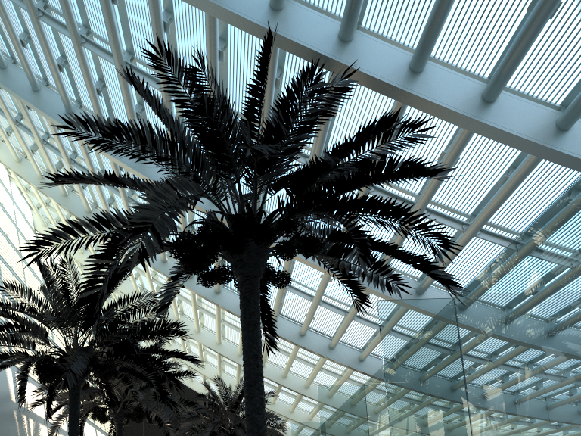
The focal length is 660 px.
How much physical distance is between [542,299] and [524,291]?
7.4 inches

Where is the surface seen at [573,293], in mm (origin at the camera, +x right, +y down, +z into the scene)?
(1225, 330, 2907)

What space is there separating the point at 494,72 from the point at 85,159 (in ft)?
36.4

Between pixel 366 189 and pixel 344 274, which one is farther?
pixel 366 189

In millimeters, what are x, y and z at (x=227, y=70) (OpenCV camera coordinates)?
(-1025, -2326, 11079)

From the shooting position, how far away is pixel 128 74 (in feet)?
25.7

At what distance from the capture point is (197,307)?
2284 cm

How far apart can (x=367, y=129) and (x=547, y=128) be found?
268 cm

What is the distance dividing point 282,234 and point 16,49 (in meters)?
9.11

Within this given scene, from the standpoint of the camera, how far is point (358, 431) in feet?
21.8

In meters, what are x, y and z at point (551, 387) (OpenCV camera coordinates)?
(1.22, 0.79, 3.04)

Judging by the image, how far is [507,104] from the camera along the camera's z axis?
8.56 m

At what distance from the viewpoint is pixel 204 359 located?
31130 millimetres

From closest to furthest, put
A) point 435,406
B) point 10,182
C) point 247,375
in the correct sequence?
point 435,406 → point 247,375 → point 10,182

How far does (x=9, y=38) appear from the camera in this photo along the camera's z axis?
582 inches

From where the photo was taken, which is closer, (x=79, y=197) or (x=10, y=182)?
(x=79, y=197)

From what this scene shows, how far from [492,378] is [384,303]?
2.82 feet

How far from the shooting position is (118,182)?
26.0 feet

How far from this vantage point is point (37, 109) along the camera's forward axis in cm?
1502

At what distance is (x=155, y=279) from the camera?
23.2m

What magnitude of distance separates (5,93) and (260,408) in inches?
547

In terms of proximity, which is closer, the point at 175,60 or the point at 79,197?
the point at 175,60

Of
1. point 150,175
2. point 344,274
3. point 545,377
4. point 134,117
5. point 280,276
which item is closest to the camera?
point 545,377
